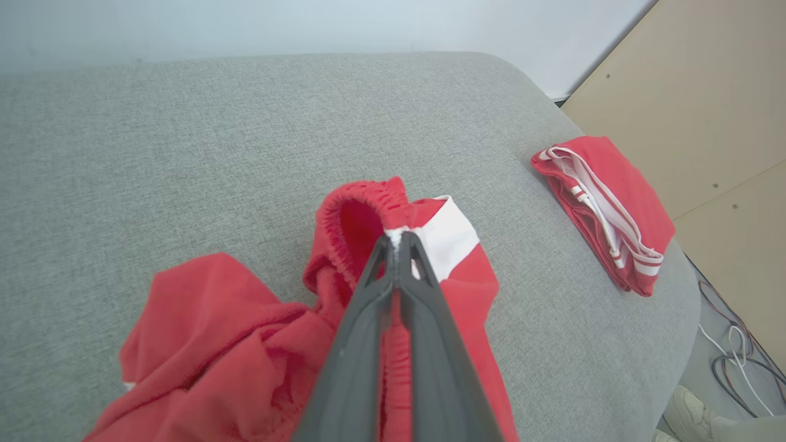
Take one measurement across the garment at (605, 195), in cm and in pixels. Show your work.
Real span ≈ 15.5 cm
Edge pixels: (568, 142), (658, 270)
Span in the image = √((658 - 568)² + (270 - 142)²) = 156 px
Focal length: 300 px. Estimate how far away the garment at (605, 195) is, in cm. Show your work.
Distance = focal length · real span / span in the image = 300 · 15.5 / 156 = 29.8 cm
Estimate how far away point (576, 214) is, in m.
0.294
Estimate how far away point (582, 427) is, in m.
0.207
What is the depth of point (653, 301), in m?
0.303
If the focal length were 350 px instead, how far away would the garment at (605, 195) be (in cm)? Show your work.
Distance = focal length · real span / span in the image = 350 · 15.5 / 156 = 34.8 cm
